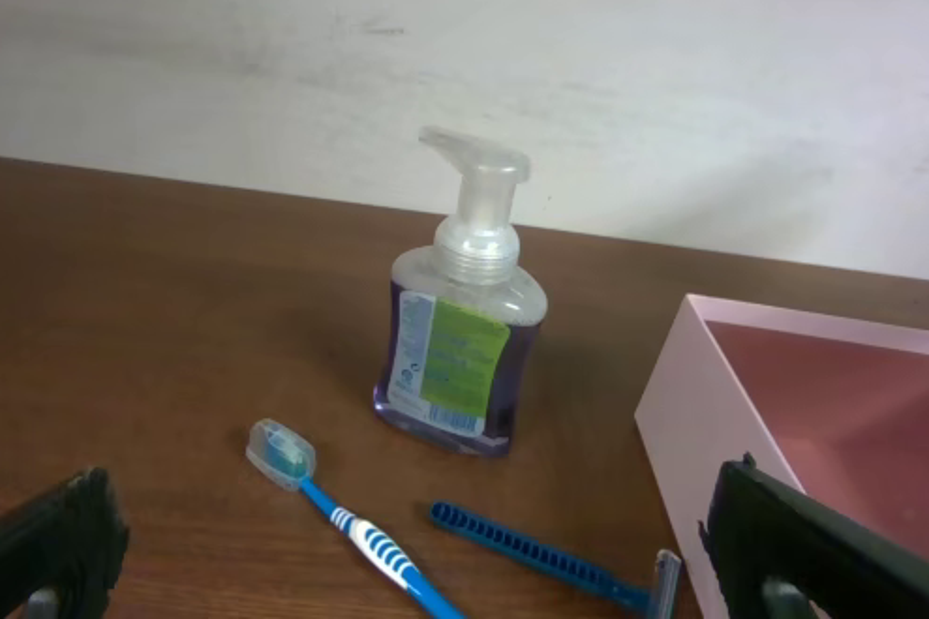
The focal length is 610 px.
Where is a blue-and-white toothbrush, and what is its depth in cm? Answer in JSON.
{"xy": [278, 449], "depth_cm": 30.1}
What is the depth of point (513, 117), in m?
0.582
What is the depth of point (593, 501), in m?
0.323
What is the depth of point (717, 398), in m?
0.288
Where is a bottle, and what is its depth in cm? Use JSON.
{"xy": [470, 302], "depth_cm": 29.1}
